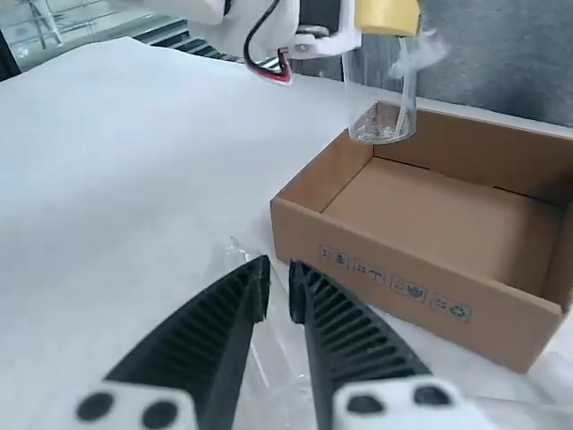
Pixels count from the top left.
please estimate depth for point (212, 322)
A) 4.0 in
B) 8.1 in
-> A)
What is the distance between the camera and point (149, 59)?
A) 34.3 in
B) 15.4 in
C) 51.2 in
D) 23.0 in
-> D)
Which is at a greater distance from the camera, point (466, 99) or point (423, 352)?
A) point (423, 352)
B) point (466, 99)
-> B)
